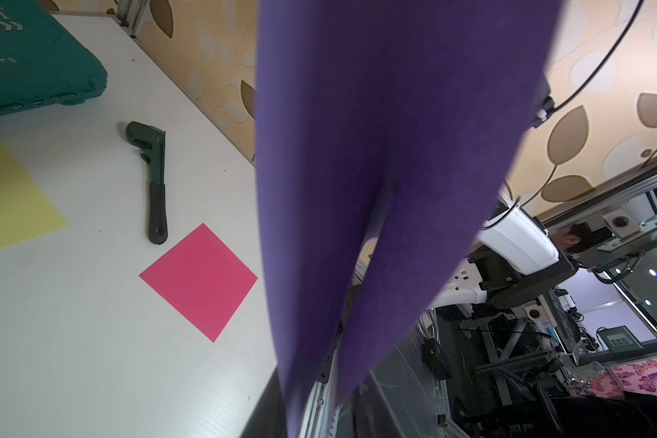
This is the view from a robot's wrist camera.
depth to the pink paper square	44.0 cm.
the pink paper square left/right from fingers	Left 20.6 cm.
